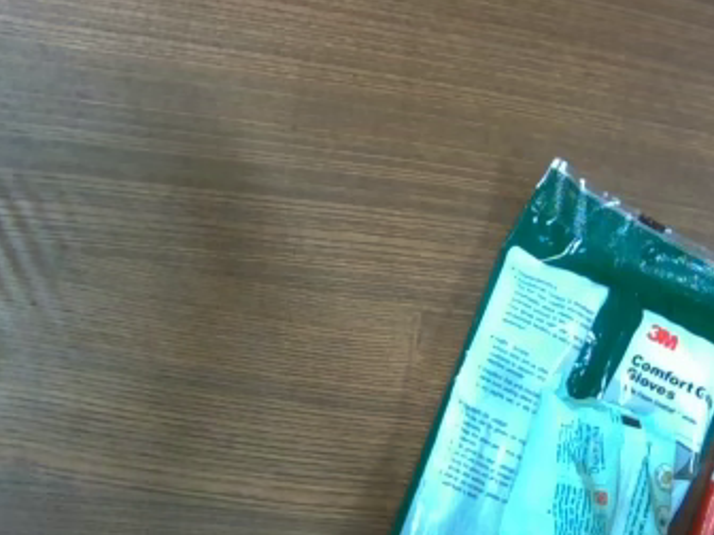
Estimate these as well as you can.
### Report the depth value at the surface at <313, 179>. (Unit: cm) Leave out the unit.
33

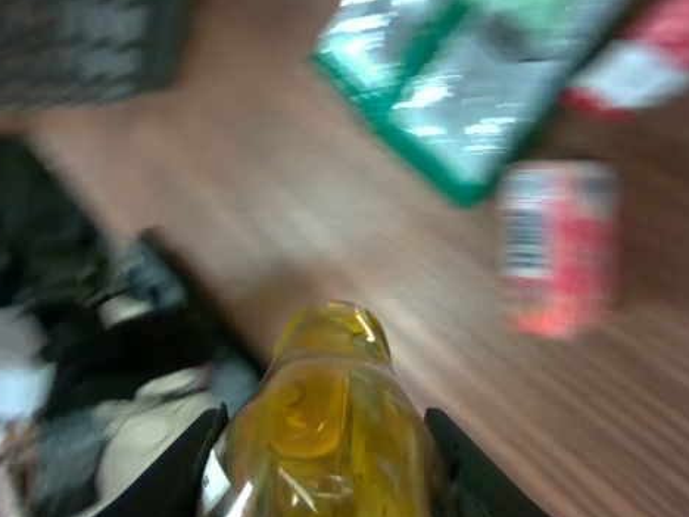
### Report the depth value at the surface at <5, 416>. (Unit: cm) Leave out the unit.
28

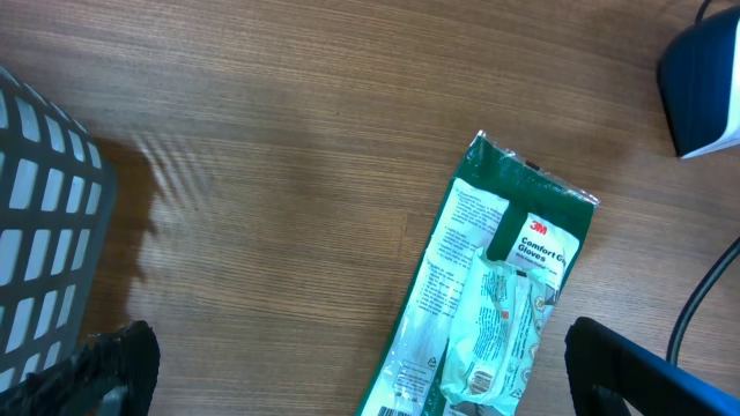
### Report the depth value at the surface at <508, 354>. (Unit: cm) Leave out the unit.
28

